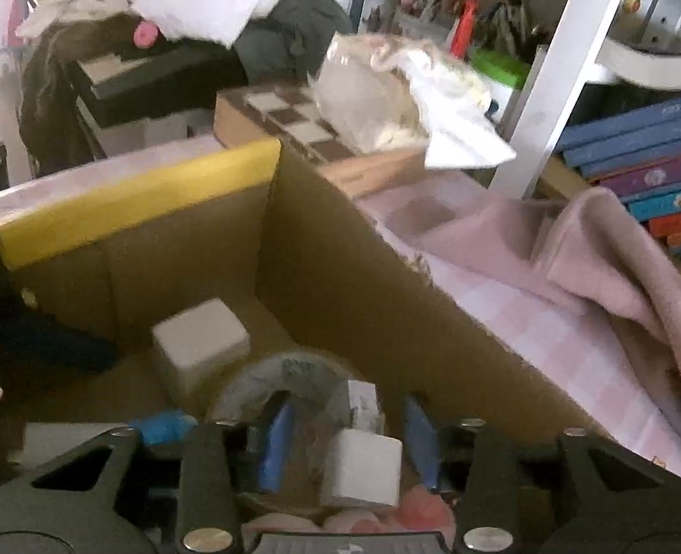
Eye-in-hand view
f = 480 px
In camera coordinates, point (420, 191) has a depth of 17.5 in.
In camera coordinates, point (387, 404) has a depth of 8.7 in.
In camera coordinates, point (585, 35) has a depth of 13.3 in.
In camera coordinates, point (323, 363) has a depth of 9.1 in.
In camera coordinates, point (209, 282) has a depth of 10.3 in.
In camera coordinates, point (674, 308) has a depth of 11.6 in.
